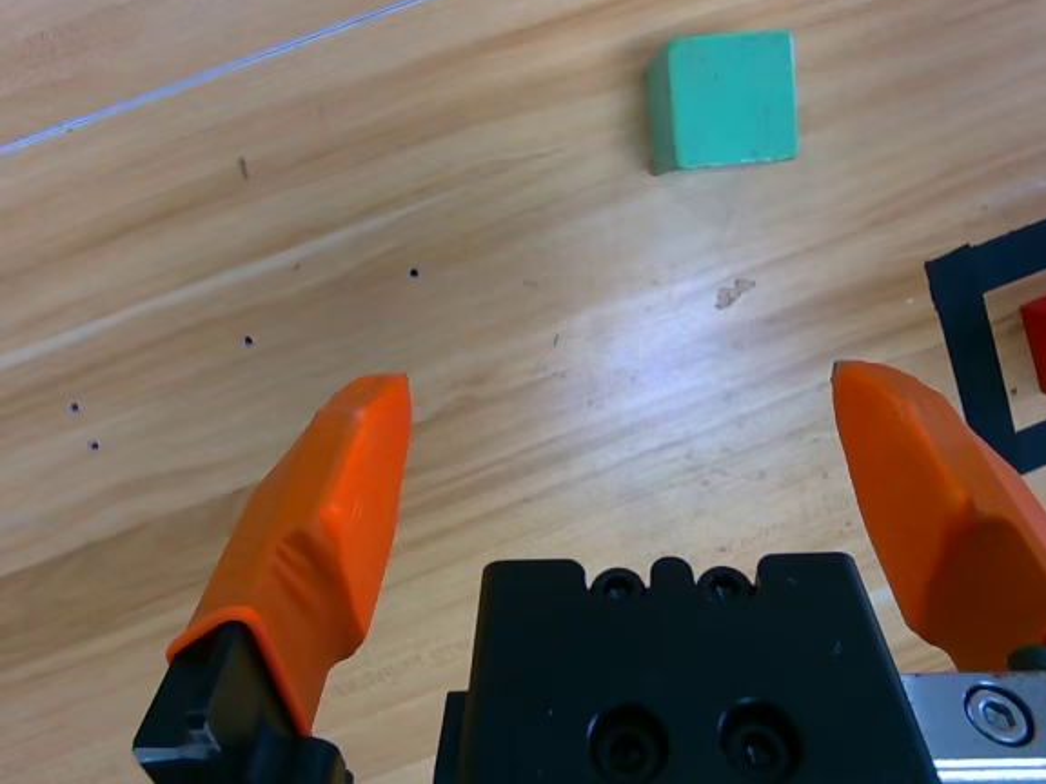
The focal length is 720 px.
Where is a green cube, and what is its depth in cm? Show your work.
Pixel: (720, 89)
Opposite edges: (648, 107), (794, 94)
Size in the image = √((794 − 648)² + (107 − 94)²) = 147 px
Physical size ≈ 5.0 cm
Distance = focal length × physical size ÷ size in the image = 720 × 5.0 ÷ 147 = 24.5 cm
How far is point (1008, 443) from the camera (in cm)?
30.0
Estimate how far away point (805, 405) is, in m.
0.289
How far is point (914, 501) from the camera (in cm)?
10.8
